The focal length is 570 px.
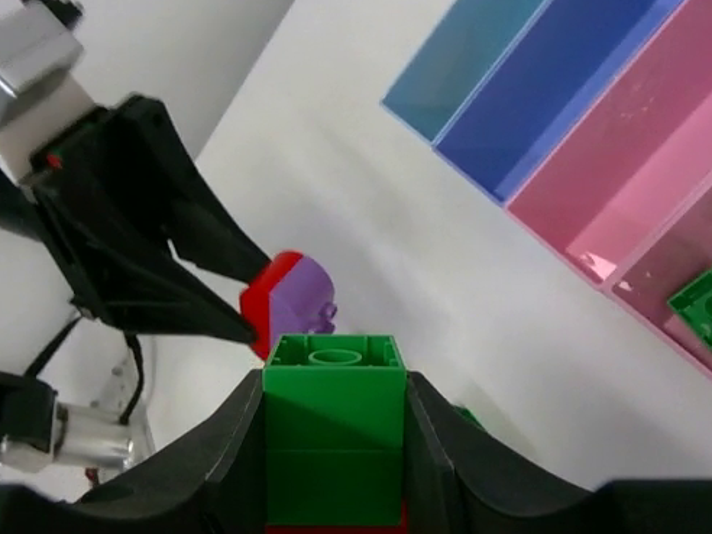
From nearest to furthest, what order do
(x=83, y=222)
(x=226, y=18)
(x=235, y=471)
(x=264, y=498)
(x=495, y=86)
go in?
(x=235, y=471) < (x=264, y=498) < (x=83, y=222) < (x=495, y=86) < (x=226, y=18)

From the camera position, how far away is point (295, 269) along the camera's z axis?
28.2 cm

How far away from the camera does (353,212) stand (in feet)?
1.651

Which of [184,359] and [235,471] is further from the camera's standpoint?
[184,359]

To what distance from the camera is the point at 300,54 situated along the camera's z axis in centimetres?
65.9

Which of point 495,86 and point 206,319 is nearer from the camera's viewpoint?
point 206,319

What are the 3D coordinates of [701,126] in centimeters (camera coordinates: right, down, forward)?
(19.0, -7.7, 31.9)

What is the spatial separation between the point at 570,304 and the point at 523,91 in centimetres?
13.5

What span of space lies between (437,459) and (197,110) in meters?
0.823

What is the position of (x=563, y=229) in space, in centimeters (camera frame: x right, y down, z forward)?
(12.0, -2.2, 33.3)

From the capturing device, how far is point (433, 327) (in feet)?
1.320

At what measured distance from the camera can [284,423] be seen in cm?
12.1

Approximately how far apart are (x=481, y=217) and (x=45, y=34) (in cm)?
28.3

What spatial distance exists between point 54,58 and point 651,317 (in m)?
0.294

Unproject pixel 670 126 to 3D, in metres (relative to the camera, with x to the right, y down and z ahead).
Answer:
(0.175, -0.078, 0.322)

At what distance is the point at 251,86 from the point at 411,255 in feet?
1.303

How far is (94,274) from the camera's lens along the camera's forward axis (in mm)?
282

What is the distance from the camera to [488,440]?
95 millimetres

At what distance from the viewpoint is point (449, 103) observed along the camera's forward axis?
0.435 m

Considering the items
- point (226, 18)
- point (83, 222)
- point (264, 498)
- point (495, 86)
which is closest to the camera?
point (264, 498)

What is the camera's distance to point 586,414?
0.310m

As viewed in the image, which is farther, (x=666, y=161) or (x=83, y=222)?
(x=666, y=161)

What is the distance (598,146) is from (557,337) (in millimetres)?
110
